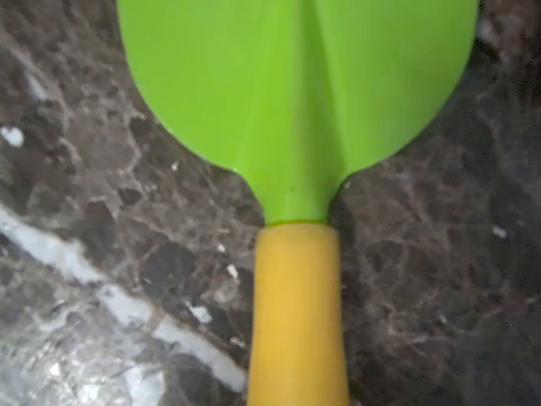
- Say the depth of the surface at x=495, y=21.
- Around 100 mm.
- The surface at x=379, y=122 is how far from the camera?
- Around 90 mm.
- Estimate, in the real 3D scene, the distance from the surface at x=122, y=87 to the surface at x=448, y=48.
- Around 69 mm.
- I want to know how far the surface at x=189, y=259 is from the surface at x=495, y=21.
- Around 84 mm.
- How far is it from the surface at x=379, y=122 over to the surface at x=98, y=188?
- Around 62 mm.
